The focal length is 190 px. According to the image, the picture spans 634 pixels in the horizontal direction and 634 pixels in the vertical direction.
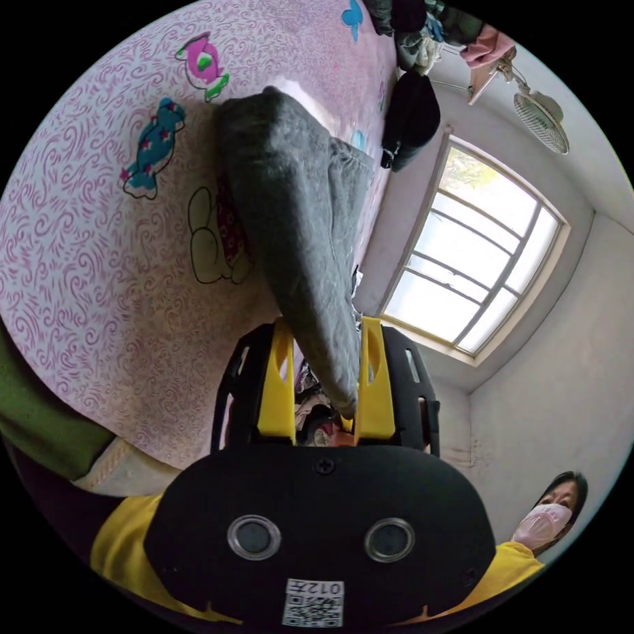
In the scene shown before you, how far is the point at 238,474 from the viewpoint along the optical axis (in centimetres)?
4.1

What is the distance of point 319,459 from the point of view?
0.154 feet

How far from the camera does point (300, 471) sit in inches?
1.71

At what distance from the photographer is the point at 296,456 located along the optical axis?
47 mm

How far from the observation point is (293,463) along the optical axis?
0.150 ft

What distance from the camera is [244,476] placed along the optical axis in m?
0.04

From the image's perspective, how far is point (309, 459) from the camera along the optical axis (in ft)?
0.15
